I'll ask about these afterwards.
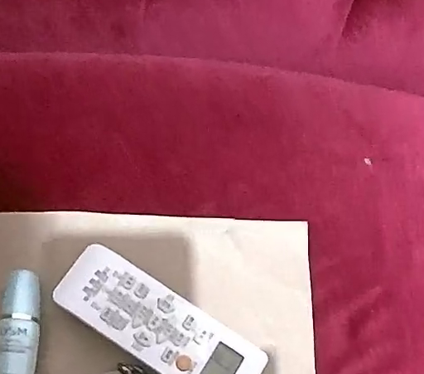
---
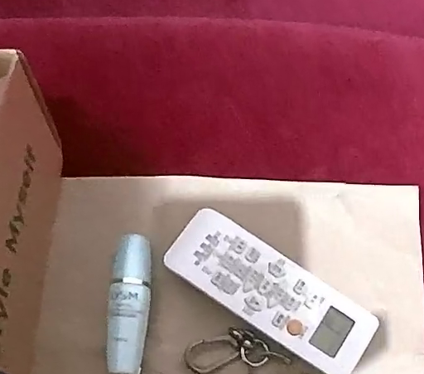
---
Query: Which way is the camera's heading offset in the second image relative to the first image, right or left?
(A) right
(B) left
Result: (B)
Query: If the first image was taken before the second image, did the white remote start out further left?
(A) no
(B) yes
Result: (B)
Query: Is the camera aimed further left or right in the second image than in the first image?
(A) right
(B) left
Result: (B)
